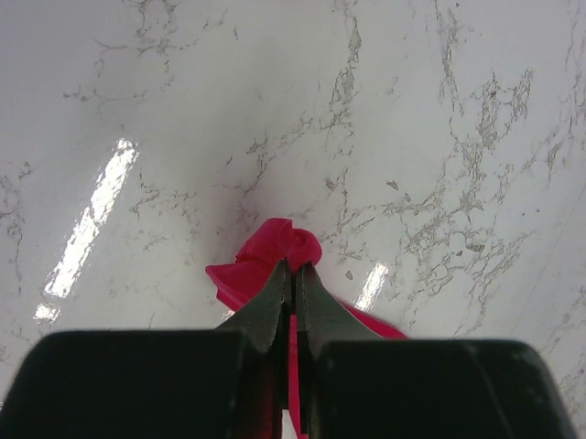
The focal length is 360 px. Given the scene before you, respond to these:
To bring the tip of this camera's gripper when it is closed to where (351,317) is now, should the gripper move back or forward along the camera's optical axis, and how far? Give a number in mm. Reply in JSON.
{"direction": "back", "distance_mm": 63}

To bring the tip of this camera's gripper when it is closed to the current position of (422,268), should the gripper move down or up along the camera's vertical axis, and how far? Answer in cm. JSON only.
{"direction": "down", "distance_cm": 2.9}

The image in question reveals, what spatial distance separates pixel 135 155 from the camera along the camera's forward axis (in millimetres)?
252

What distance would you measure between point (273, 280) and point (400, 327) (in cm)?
28.2

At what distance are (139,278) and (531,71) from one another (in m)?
0.414

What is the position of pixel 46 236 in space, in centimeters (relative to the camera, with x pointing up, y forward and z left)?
(-1.1, 24.2, 17.2)

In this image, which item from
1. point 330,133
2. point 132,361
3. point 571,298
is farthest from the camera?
point 571,298

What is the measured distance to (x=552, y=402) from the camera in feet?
0.100

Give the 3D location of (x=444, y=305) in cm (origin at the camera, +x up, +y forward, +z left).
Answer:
(-9.0, 37.5, -15.3)

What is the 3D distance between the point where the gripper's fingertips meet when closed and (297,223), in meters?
0.154

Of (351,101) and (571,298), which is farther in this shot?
(571,298)

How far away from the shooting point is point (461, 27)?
0.322m

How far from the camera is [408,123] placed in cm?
32.1

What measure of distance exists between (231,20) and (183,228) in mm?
156

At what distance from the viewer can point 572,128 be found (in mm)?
392

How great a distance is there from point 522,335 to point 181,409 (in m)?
0.498

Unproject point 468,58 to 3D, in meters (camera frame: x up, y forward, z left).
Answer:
(0.151, 0.331, -0.158)

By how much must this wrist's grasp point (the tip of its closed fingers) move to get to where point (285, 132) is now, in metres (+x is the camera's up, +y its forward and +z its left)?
(0.089, 0.136, 0.009)

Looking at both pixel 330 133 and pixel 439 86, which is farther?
pixel 439 86

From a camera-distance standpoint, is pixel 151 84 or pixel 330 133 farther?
pixel 330 133

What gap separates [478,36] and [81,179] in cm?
35.7

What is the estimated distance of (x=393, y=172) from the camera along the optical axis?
0.325 metres

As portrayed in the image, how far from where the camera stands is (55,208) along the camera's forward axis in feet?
0.790

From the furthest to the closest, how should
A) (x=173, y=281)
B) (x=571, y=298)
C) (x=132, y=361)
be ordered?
(x=571, y=298), (x=173, y=281), (x=132, y=361)

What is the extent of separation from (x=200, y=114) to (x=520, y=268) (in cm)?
37.7

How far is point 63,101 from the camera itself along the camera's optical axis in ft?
0.760

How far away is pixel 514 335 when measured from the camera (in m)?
0.420
